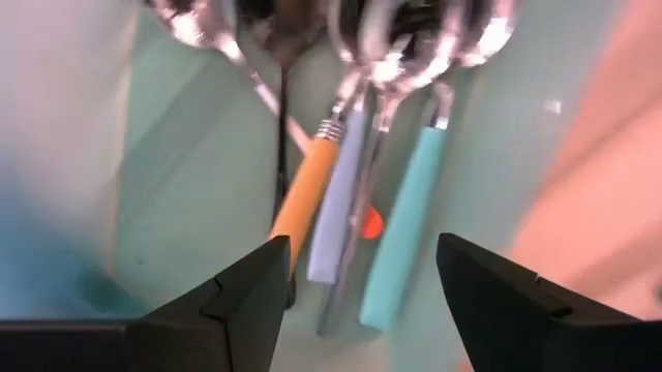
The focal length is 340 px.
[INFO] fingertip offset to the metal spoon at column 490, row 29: Right: 61 mm, up: 72 mm, forward: 69 mm.
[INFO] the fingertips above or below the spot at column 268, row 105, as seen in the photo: Below.
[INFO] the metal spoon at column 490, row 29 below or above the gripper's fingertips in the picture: Above.
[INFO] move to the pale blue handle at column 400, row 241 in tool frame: Right: 24 mm, down: 29 mm, forward: 56 mm.
